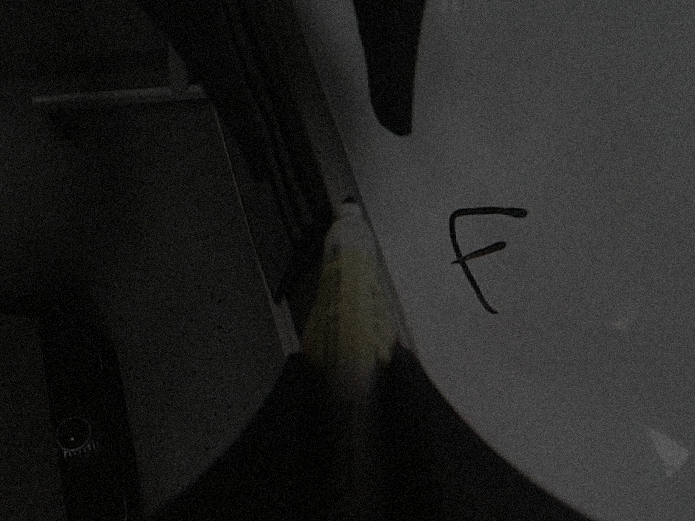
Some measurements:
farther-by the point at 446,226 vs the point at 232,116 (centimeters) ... 13.8
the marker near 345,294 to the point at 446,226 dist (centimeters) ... 16.3
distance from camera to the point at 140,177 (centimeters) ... 116.2
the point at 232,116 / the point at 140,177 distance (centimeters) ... 111.0
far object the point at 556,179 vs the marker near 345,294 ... point at 556,179
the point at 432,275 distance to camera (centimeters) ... 28.4
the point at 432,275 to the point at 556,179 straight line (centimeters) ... 7.8
